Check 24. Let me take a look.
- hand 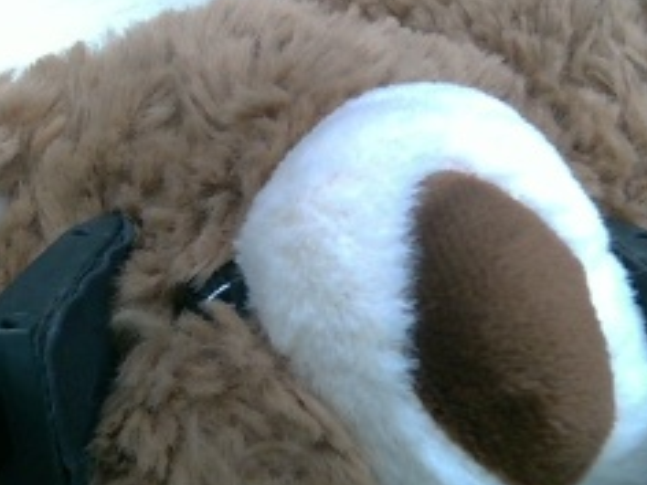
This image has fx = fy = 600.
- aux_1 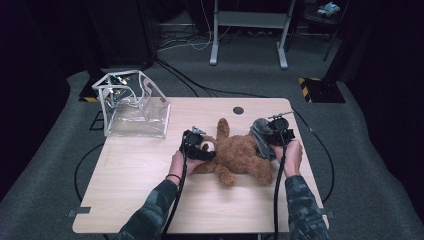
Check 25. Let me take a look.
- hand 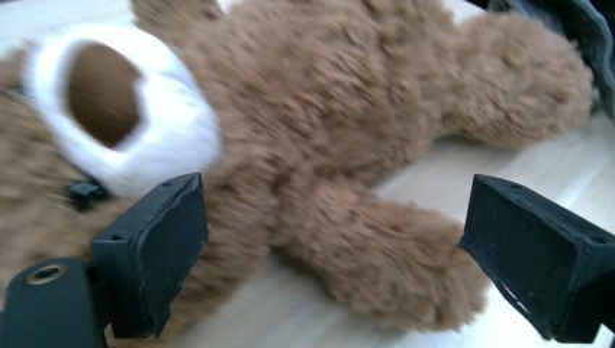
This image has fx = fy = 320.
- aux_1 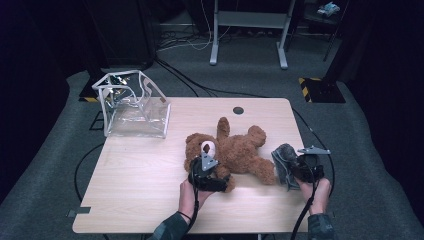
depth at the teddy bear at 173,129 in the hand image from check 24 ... 10.6 cm
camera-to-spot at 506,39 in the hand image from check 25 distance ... 18.3 cm
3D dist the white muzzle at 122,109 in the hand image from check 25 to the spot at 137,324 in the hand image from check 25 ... 8.2 cm
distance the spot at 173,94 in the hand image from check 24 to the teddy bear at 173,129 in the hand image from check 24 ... 0.8 cm
